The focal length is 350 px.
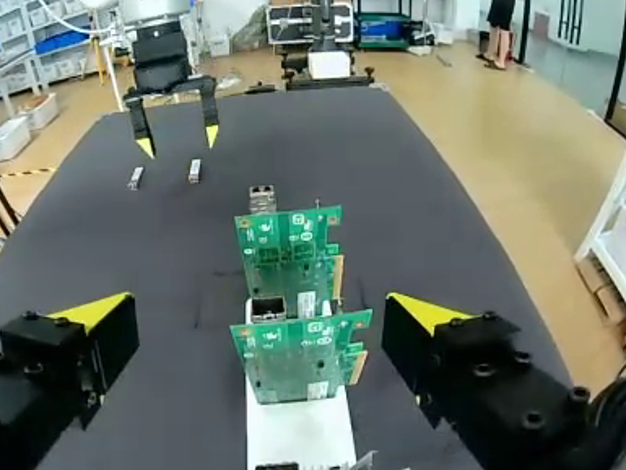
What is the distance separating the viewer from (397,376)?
0.900 ft

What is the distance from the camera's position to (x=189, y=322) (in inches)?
12.34

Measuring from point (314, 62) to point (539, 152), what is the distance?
1622mm

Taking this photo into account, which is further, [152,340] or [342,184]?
[342,184]

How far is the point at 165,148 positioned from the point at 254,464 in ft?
1.68

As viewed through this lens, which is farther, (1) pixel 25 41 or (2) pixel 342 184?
(1) pixel 25 41

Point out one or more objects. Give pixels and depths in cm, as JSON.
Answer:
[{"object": "white stand", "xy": [298, 459], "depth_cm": 21.7}, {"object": "network cards", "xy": [303, 358], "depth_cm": 17.8}]

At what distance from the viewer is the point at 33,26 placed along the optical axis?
2746mm

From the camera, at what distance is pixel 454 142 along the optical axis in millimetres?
1980

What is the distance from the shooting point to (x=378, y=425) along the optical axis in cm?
24.4

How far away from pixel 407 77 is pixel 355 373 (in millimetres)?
3115

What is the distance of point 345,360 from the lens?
0.19 metres

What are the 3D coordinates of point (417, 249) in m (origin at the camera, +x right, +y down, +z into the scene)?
(0.118, 0.019, 0.379)

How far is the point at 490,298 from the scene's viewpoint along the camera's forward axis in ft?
1.06

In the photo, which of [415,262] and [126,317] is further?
[415,262]

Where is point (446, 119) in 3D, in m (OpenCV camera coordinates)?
(0.959, -0.774, 2.197)

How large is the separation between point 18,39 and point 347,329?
541.3 cm

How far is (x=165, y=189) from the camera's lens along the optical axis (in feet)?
1.53
